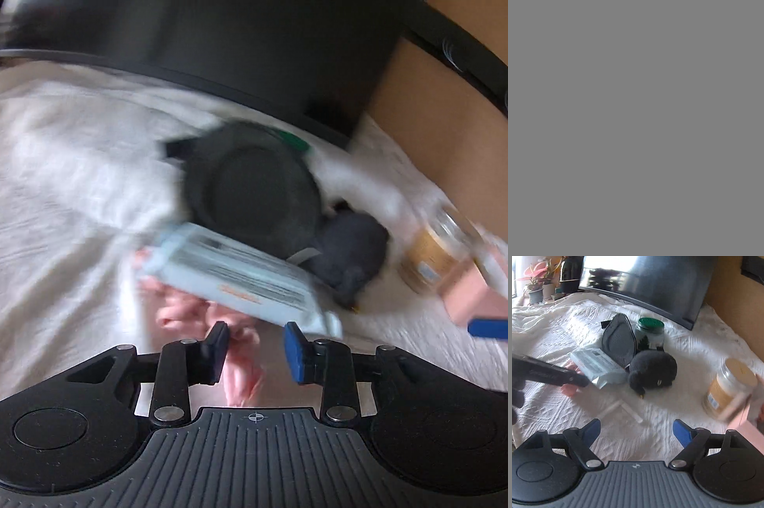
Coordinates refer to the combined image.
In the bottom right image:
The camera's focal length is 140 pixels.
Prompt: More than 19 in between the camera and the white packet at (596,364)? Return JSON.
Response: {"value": false}

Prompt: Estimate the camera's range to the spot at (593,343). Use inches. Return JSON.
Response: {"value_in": 13.5}

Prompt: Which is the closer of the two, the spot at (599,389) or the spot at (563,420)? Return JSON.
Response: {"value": "spot at (563,420)"}

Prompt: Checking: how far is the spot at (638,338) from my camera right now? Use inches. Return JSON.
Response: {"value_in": 13.2}

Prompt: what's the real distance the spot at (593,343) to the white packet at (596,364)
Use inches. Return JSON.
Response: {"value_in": 4.5}

